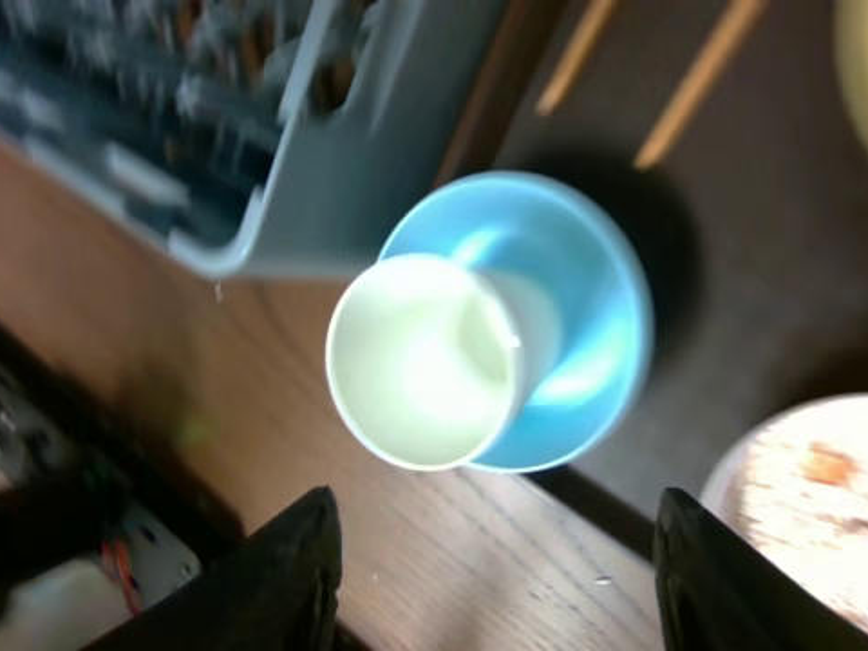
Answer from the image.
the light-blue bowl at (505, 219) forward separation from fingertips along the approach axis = 7.2 in.
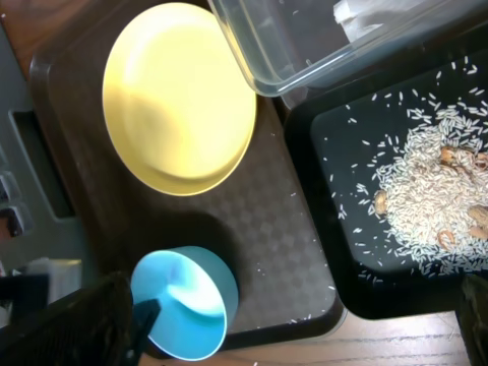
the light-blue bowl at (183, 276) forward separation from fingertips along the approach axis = 8.6 in.
